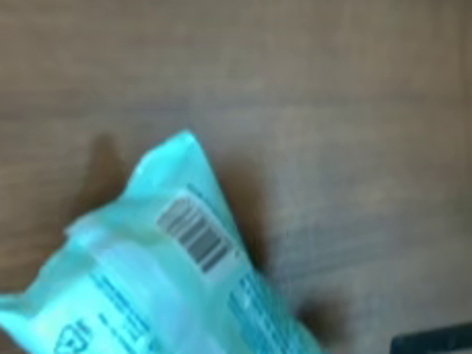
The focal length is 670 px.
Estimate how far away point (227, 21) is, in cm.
26.0
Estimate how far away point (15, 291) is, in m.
0.20
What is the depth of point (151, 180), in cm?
21.6
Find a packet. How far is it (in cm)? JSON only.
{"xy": [151, 317], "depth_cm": 19.9}
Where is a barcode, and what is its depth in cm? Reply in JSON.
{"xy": [186, 223], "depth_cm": 20.6}
